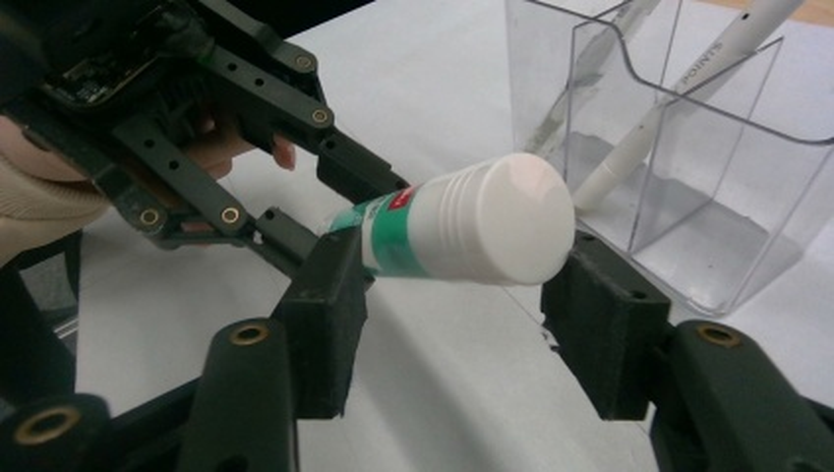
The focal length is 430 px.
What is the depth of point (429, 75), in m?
0.35
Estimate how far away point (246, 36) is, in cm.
14.6
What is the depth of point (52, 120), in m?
0.12
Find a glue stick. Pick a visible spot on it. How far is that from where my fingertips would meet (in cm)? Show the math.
Where the fingertips would meet: at (450, 260), depth: about 11.2 cm
Glue stick: at (476, 227), depth: about 8.3 cm
Forward = object depth - fingertip depth = 8.3 - 11.2 = -2.9 cm
Right of the fingertips: about 0.3 cm
Down from the fingertips: about -0.8 cm
Straight-line distance = sqrt(forward^2 + right^2 + down^2) = sqrt((-2.9)^2 + 0.3^2 + (-0.8)^2) = 3.0 cm
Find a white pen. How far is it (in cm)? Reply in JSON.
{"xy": [756, 22], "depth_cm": 14.1}
